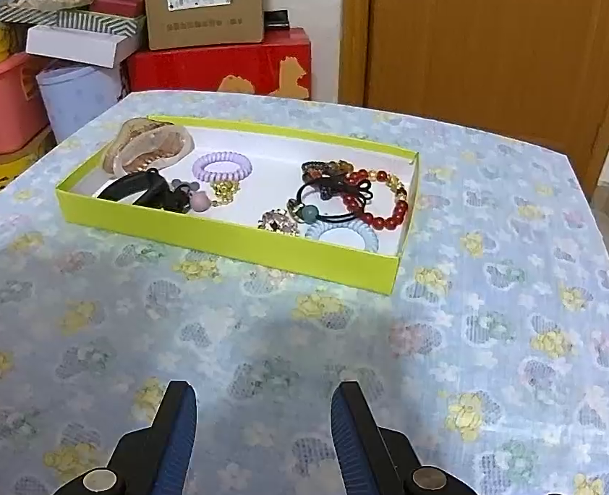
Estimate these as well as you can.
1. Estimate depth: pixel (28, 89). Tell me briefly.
31.6 in or so.
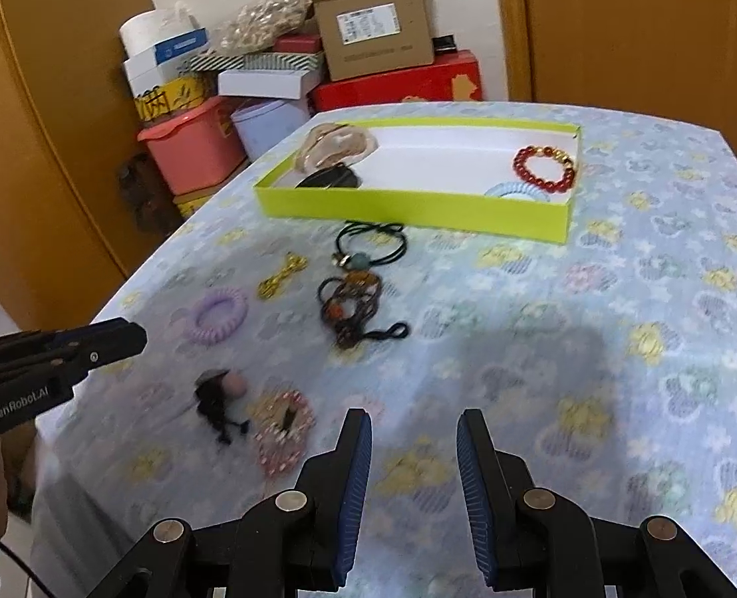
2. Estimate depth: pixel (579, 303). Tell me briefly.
8.6 in or so.
